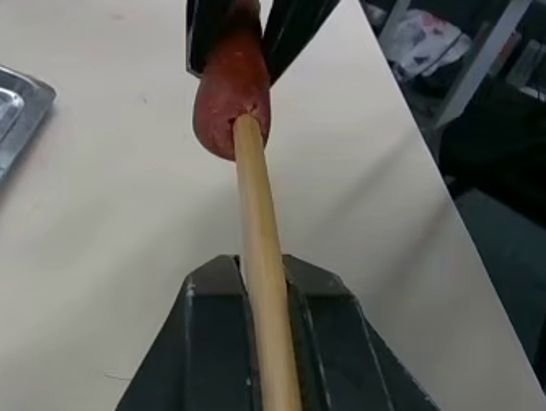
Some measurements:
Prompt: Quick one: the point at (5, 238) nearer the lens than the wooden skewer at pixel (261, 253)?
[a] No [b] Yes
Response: a

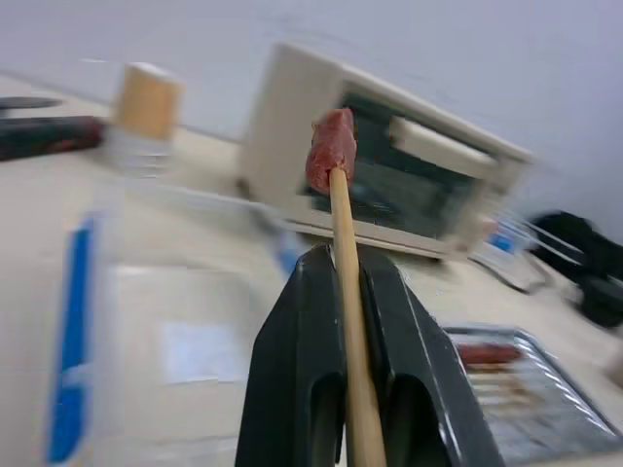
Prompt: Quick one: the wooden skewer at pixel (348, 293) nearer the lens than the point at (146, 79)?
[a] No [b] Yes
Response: b

